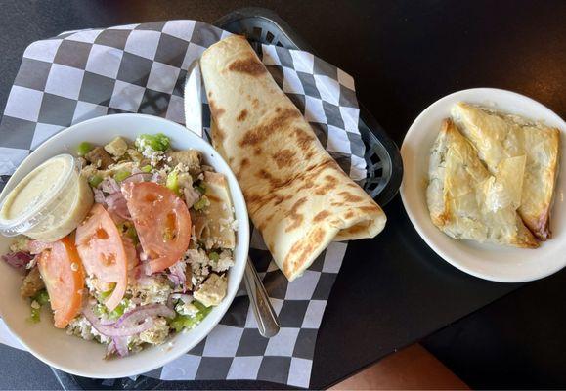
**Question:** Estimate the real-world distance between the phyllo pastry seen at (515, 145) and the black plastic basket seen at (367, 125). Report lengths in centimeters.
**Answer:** 12.2cm.

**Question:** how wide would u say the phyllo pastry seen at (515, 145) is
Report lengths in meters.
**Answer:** 0.062m.

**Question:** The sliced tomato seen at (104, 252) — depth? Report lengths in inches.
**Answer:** 19.9in.

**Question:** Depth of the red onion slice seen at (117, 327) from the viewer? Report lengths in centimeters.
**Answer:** 52.0cm.

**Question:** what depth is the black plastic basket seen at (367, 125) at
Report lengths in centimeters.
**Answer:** 58.2cm.

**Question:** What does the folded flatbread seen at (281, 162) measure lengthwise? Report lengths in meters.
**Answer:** 0.179m.

